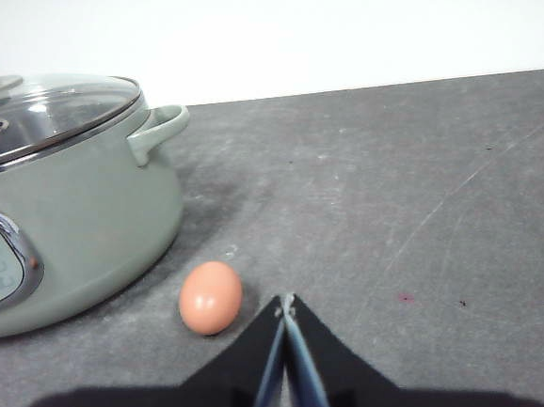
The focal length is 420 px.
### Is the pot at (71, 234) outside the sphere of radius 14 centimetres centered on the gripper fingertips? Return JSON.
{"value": true}

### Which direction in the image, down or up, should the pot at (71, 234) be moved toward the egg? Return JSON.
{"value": "down"}

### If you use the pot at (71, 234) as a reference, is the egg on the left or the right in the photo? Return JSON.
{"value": "right"}

